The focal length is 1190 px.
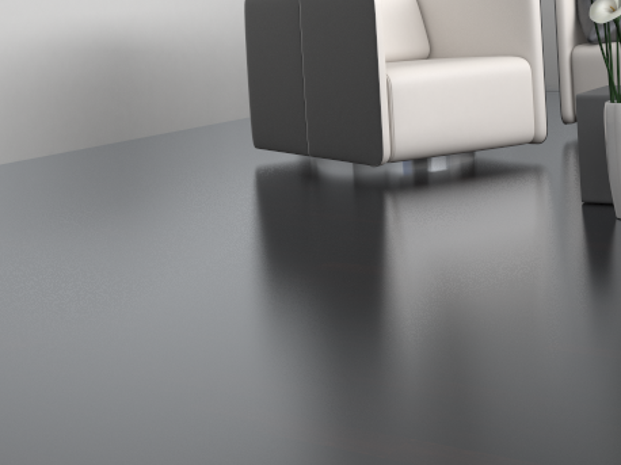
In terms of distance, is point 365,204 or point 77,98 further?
point 77,98

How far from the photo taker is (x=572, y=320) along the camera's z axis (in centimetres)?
238

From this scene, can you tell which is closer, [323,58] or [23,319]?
[23,319]

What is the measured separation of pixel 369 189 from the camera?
13.2 ft

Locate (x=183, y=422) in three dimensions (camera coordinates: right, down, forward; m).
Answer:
(-0.20, 0.29, 1.89)

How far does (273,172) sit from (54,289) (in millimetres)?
1802

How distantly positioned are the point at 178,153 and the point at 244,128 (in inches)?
38.5

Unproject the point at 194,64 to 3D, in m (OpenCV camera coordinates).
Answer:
(-0.60, -0.87, 6.22)

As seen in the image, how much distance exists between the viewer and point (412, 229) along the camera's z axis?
3.30 metres

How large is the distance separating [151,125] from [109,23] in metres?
0.59

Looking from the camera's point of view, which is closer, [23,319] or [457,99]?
[23,319]

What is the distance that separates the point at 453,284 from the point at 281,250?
57 cm

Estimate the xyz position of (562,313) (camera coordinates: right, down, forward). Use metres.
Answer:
(0.48, 0.15, 2.42)

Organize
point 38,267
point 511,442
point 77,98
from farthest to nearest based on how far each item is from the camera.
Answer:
point 77,98 → point 38,267 → point 511,442

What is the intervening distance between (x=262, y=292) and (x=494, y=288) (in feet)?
1.62

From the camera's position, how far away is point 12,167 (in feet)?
16.4

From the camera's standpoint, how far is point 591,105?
3504 mm

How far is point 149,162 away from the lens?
16.3 ft

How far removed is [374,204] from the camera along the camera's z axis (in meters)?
3.72

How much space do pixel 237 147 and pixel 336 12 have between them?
126 cm

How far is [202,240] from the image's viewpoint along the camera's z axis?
327cm

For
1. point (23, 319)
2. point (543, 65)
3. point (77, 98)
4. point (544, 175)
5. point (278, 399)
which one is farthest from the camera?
point (77, 98)

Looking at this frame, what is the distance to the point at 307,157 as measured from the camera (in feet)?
15.9
